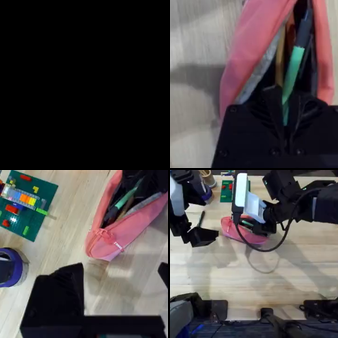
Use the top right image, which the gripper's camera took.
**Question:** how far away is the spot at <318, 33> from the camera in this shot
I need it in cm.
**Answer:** I'd say 19.7 centimeters.

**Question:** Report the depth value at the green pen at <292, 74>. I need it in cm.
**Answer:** Maybe 19.5 centimeters.

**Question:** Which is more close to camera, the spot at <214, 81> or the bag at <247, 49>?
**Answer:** Should be the bag at <247, 49>.

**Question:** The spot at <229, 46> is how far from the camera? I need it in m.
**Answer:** Around 0.258 meters.

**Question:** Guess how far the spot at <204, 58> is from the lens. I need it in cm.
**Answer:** The camera is 25.5 centimeters from the spot at <204, 58>.

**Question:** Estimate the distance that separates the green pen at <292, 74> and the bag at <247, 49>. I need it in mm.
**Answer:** About 49 millimeters.

